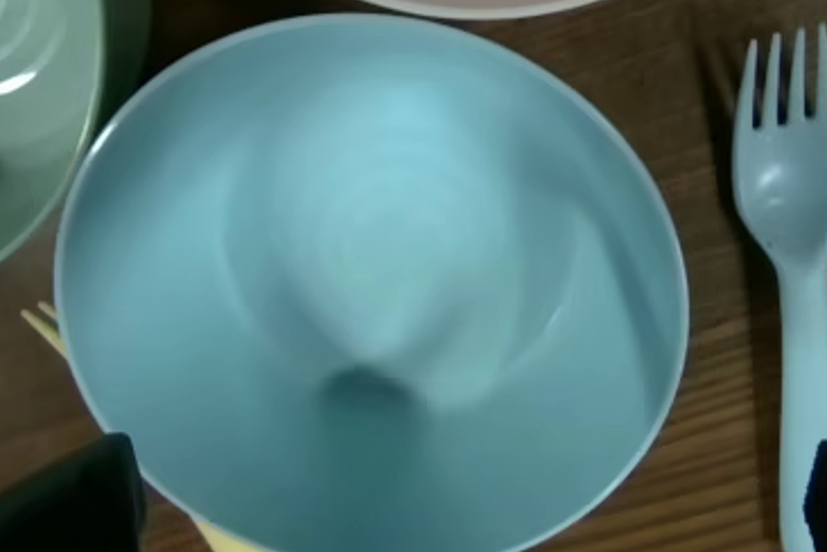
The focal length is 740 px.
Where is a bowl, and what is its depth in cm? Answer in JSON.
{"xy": [371, 272], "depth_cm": 18.6}
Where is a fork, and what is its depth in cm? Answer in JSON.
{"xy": [787, 152], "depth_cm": 16.9}
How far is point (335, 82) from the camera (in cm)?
16.1
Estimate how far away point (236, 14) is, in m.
0.166
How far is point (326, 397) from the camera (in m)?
0.189
